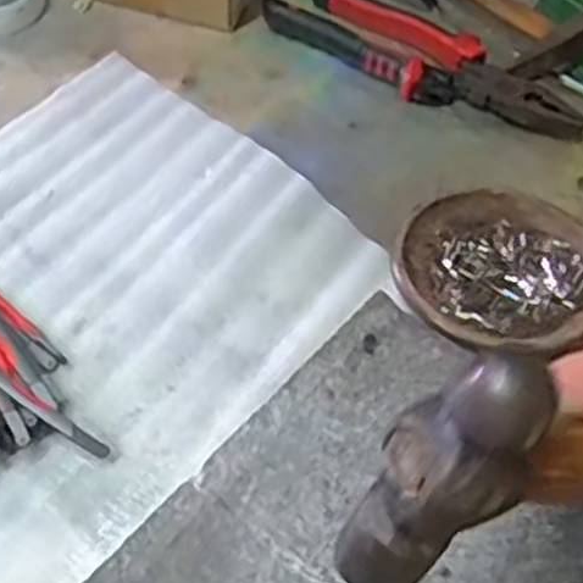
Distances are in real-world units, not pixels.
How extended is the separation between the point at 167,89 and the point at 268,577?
1.161ft

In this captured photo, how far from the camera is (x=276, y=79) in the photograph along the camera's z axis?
62.8cm

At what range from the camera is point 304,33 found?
63.5cm

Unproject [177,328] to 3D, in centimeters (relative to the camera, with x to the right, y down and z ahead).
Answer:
(-6.0, 1.9, 48.6)

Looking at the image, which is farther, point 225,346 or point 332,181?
point 332,181

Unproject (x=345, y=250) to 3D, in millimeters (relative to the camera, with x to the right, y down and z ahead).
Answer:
(30, -23, 526)

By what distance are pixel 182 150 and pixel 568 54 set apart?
0.273m

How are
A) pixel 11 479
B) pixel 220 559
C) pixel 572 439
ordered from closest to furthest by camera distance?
pixel 572 439 → pixel 220 559 → pixel 11 479

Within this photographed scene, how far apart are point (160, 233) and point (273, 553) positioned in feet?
0.730

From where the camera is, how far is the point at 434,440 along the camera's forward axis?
6.63 inches

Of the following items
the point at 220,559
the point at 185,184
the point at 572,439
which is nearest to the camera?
the point at 572,439

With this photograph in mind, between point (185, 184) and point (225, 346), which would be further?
point (185, 184)

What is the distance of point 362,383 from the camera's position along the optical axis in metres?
0.407

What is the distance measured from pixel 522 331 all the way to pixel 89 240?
0.242 meters

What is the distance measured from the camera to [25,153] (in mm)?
564

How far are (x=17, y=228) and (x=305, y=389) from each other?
0.220 m

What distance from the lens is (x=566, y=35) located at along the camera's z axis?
0.624 m

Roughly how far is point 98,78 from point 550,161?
11.75 inches

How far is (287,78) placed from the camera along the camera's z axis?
0.627 m

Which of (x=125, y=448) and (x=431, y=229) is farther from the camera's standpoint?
(x=431, y=229)

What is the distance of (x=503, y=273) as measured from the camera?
51.5 cm

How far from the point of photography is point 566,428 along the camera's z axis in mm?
185

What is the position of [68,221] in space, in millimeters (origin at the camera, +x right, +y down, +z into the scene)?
(-130, -41, 532)
